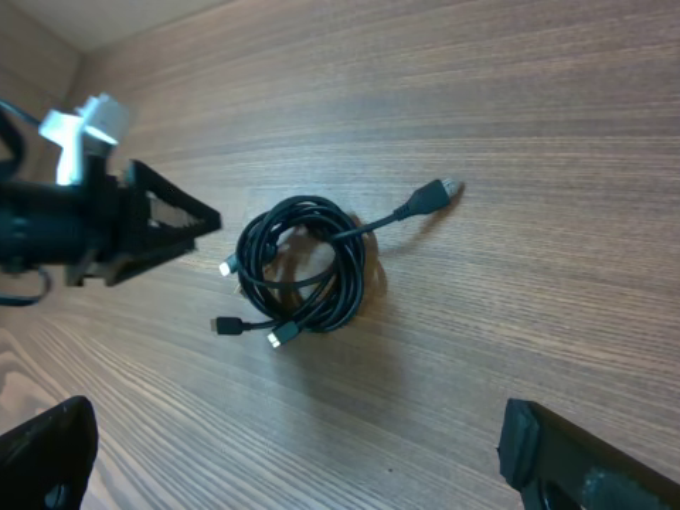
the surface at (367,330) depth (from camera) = 37 centimetres.
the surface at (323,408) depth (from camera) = 37 centimetres.
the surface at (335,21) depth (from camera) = 50 centimetres.
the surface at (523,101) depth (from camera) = 36 centimetres.
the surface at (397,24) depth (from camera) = 45 centimetres.
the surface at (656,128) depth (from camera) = 30 centimetres.
